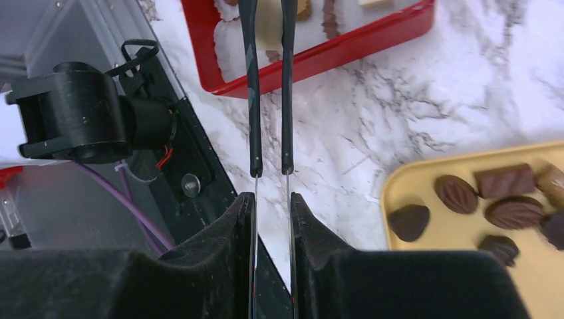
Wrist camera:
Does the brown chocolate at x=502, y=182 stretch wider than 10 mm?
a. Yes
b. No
a. Yes

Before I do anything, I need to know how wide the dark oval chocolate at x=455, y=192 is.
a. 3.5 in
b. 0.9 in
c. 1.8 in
b. 0.9 in

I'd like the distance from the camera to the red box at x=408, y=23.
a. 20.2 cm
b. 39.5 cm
a. 20.2 cm

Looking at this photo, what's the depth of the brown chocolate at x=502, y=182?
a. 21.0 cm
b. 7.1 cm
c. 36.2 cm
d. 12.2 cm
a. 21.0 cm

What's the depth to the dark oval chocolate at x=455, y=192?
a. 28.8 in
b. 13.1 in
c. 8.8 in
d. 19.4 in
c. 8.8 in

